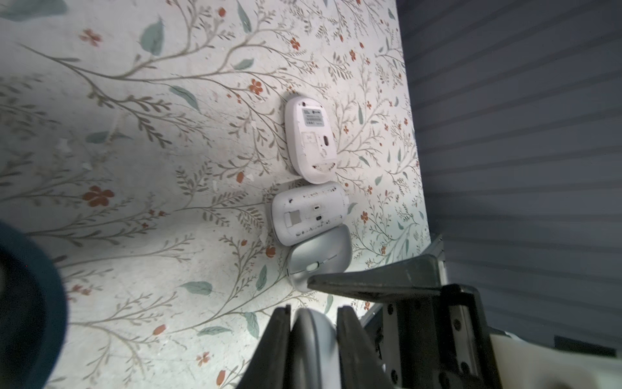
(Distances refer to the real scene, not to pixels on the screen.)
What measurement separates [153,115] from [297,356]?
0.614 ft

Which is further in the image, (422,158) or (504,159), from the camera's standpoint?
(422,158)

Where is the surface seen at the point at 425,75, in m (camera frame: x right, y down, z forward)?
(0.288, -0.278, 0.545)

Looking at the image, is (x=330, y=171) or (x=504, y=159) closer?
(x=330, y=171)

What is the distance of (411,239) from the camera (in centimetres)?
46.6

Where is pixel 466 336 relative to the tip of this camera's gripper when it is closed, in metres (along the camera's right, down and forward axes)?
(0.092, 0.028, 0.034)

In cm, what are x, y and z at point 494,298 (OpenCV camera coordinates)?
(45.3, 24.1, 53.7)

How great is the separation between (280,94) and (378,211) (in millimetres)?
245

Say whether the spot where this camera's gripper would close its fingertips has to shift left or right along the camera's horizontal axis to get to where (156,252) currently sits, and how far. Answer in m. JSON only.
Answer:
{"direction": "left", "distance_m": 0.117}

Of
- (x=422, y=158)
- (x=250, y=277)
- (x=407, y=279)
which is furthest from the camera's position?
(x=422, y=158)

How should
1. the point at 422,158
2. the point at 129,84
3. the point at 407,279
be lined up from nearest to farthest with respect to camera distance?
the point at 407,279
the point at 129,84
the point at 422,158

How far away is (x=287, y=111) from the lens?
0.795 feet

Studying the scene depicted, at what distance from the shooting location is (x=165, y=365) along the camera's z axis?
16.5 centimetres

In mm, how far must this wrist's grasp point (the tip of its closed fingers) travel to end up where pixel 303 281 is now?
154

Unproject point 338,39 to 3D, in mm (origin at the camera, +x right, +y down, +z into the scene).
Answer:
(43, -224, 336)

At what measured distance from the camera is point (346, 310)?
89mm

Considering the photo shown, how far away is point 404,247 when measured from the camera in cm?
44.0

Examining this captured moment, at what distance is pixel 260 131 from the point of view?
233 mm

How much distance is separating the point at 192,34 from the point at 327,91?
6.84 inches

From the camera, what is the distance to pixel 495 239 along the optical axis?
513mm

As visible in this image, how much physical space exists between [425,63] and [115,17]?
0.60 m

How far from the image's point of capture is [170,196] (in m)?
0.17

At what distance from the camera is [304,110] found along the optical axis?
24.4 centimetres

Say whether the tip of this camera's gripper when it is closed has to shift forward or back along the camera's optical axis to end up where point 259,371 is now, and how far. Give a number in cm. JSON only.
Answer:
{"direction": "back", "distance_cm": 3.4}

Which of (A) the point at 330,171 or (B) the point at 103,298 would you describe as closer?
(B) the point at 103,298

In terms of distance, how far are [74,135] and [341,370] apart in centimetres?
19.7

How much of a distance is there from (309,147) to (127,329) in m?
0.21
